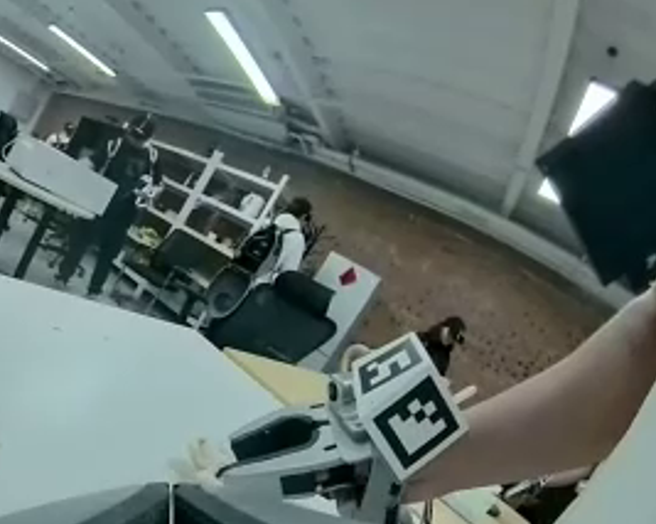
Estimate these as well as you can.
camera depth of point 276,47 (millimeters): 3311
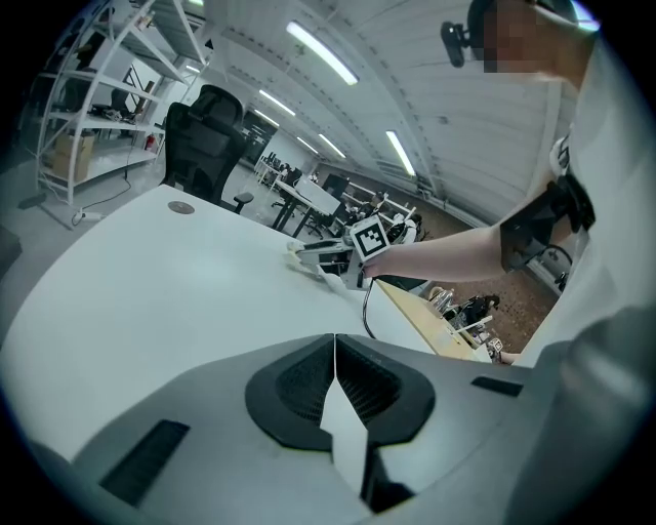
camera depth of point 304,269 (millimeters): 367
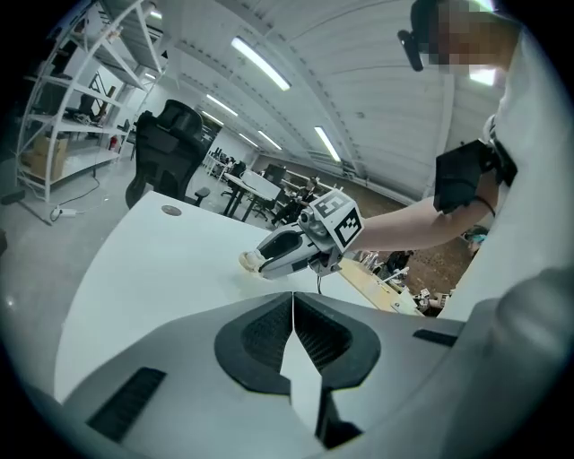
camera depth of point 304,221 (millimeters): 243
